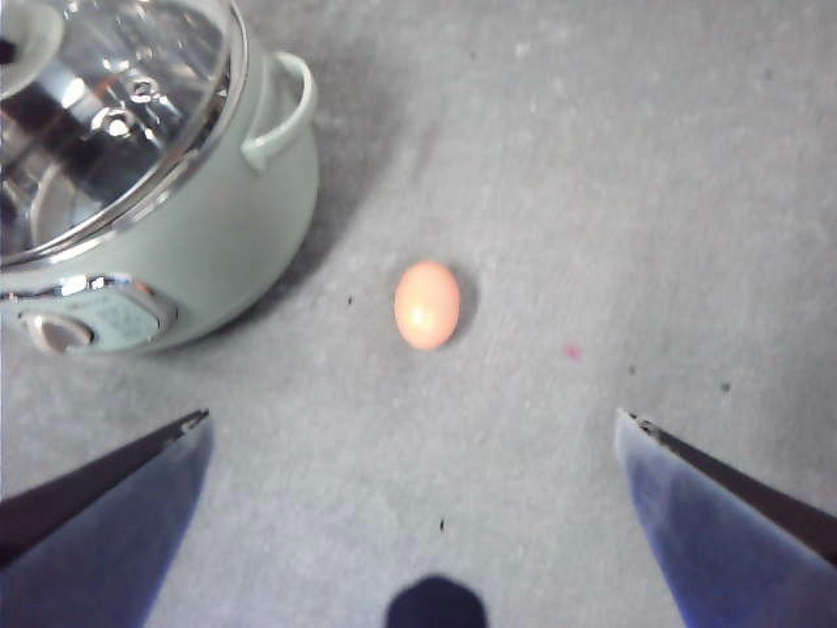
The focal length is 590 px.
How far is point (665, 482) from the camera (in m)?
0.11
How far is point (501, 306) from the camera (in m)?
0.40
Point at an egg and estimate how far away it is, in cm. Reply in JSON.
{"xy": [427, 304], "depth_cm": 36.8}
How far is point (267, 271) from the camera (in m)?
0.40
